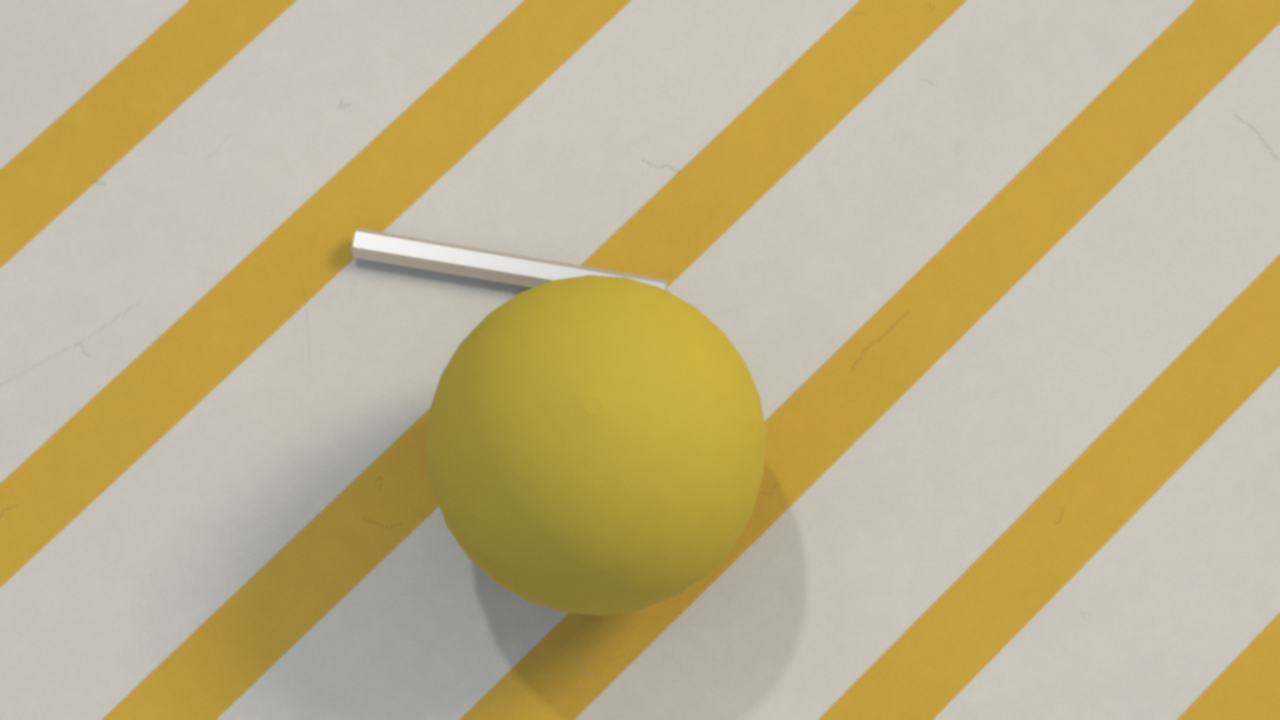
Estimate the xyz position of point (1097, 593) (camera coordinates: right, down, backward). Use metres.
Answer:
(0.066, 0.033, -0.403)

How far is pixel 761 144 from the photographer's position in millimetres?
420

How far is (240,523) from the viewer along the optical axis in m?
0.406

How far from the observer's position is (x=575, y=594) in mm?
373

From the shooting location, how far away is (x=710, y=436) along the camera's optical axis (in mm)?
367

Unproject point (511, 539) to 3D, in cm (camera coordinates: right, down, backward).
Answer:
(-1.7, 2.3, -36.8)

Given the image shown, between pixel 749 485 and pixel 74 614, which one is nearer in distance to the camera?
pixel 749 485

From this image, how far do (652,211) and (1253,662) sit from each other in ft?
0.357

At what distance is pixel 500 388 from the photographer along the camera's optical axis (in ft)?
1.204

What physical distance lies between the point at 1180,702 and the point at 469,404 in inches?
4.40

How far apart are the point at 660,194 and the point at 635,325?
53mm

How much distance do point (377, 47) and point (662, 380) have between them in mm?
88

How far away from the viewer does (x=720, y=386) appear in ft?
1.217

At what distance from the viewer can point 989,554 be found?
15.92 inches

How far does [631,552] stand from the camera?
1.203 ft

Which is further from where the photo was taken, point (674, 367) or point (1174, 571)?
point (1174, 571)
